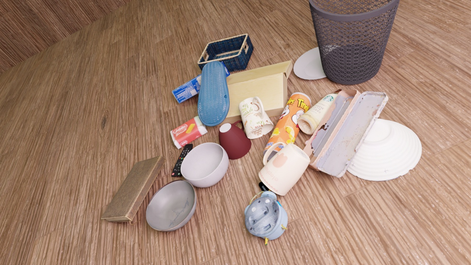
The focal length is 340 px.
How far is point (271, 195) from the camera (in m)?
0.800
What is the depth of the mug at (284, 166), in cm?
79.6
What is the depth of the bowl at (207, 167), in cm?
93.5
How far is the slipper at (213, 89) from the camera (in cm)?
106.0
